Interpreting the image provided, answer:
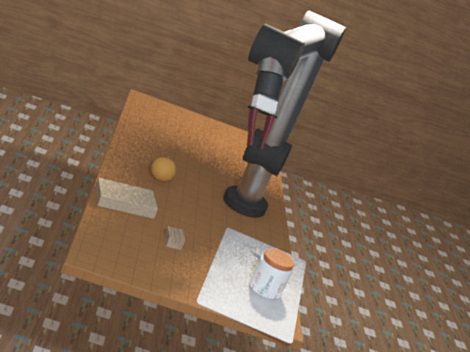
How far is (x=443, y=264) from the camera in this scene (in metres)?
4.661

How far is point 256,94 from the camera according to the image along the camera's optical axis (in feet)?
7.111

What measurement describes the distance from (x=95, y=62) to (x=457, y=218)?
253.1 centimetres

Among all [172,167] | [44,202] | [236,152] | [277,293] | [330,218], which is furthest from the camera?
[330,218]

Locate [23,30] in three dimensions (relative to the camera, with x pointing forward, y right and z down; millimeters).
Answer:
(4408, -1128, -779)

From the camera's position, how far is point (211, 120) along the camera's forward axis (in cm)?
317.1

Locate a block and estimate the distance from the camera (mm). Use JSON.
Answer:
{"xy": [174, 237], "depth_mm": 2154}

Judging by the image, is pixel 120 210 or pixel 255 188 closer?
pixel 120 210

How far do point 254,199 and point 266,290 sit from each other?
480 millimetres

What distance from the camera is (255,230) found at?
8.044 feet

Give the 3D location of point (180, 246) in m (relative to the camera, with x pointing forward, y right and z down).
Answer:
(2.170, -0.144, 0.186)

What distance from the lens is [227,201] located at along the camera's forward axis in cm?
252.7

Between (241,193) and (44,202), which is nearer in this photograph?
(241,193)

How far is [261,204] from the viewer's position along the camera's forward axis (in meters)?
2.549

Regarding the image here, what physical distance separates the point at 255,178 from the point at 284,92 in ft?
0.910

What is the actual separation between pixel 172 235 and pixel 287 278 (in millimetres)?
321

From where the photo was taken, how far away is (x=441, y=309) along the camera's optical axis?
413.5 centimetres

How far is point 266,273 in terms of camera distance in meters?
2.085
